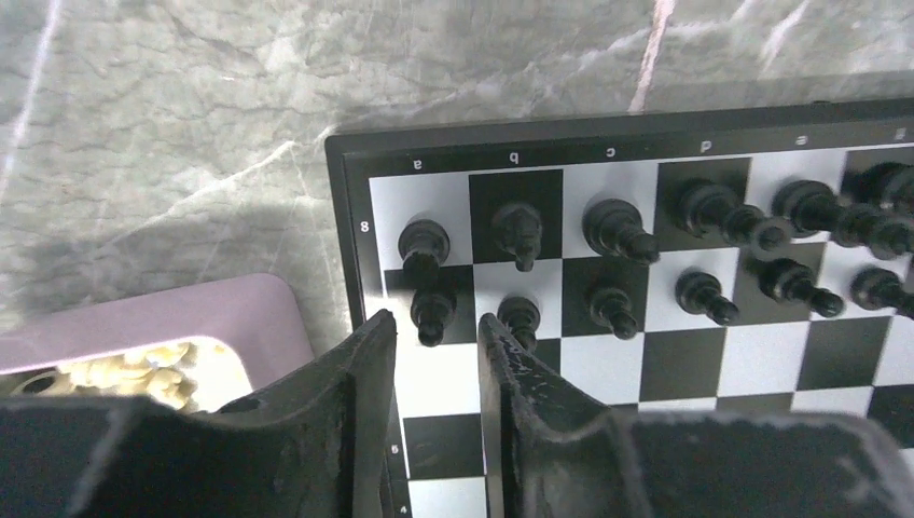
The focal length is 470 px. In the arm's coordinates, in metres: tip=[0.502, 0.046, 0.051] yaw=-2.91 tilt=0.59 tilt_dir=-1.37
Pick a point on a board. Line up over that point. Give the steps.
Board: at (791, 360)
Spot straight below the gripper: (437, 296)
Offset right in the image ≈ 0.138 m
Offset up in the image ≈ -0.028 m
Image right, in the arm's axes = (cos(yaw), sin(yaw)) = (cos(-2.91), sin(-2.91)) = (-0.973, -0.230)
Image up, in the arm's axes = (-sin(yaw), cos(yaw)) = (0.230, -0.973)
Move = offset right × image right + offset up × image up = 0.138 × (-0.973, -0.230) + (-0.028) × (0.230, -0.973) = (-0.141, -0.004) m
Target = tip + move = (0.502, 0.046) + (-0.141, -0.004) = (0.361, 0.042) m
Length of the move = √((-0.141)² + (-0.004)²) = 0.141 m
Already lined up (within 0.02 m)? 0.141 ≥ 0.02, so no
